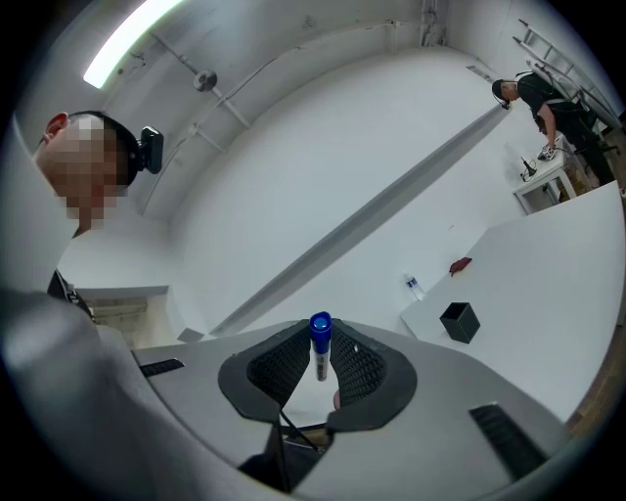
(1) Point (366,321) — depth? A rough figure will do. Spell it out.
Solution: Ninety-two centimetres.
(2) Could you estimate how far point (445,247) is from the camera? A rough figure will do. Spell it out.
Solution: Eighty-two centimetres.
(3) Camera distance of point (276,172)? A rough figure will do. Spell it out.
Solution: One hundred four centimetres.
